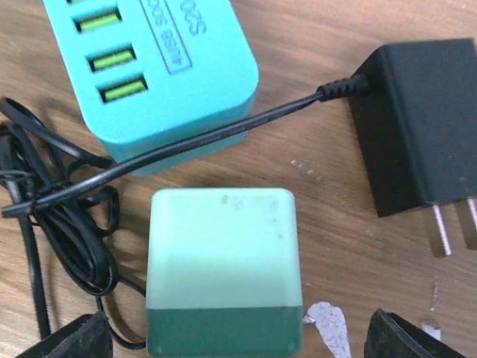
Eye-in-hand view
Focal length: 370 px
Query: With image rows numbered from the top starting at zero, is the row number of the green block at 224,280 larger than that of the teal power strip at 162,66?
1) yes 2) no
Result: 1
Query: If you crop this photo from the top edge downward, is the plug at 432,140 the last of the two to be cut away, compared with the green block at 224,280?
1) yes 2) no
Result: 2
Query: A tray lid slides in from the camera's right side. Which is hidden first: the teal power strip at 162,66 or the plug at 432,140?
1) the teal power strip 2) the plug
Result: 2
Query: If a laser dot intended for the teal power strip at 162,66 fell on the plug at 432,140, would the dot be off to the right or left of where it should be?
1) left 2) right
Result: 2
